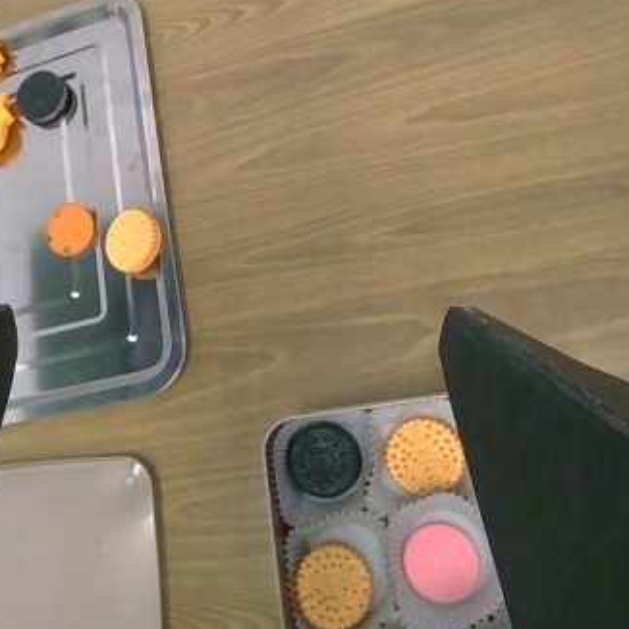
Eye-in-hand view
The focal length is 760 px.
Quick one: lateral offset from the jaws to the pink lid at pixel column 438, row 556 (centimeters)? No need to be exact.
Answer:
13 cm to the right.
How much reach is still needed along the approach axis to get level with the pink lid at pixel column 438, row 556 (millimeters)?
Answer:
~47 mm.
